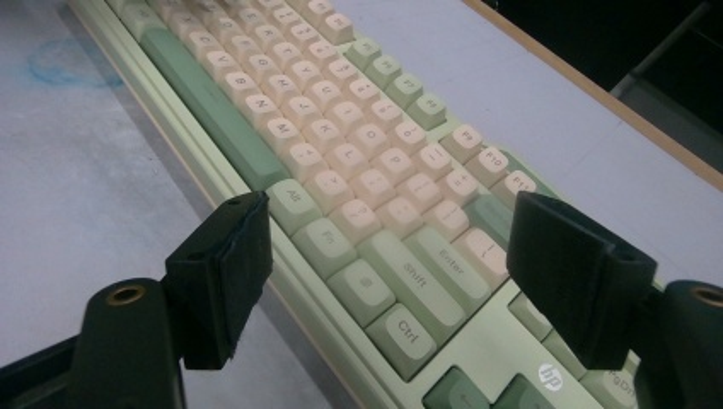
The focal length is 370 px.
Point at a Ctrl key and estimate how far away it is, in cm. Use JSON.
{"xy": [399, 336], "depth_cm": 13.2}
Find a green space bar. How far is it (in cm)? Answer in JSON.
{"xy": [251, 157], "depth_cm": 16.2}
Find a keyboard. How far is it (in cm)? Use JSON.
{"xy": [292, 113], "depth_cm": 18.7}
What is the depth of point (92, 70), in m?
0.203
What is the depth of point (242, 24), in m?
0.223
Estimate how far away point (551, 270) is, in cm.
8.4
